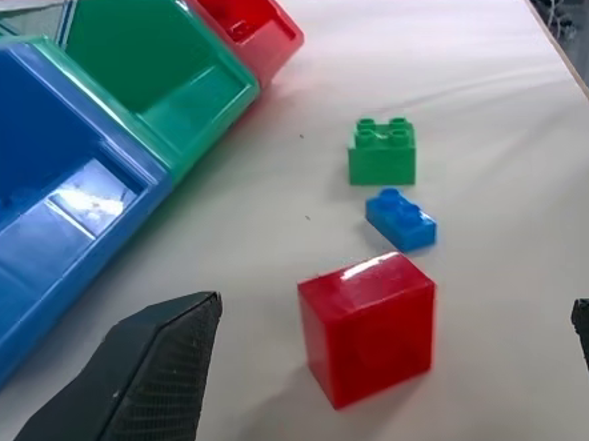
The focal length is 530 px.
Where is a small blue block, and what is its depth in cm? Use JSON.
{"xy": [401, 221], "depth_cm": 21.3}
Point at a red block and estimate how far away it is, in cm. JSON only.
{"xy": [368, 312], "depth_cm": 13.6}
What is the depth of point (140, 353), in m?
0.070
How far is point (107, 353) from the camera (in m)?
0.071
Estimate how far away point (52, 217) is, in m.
0.162
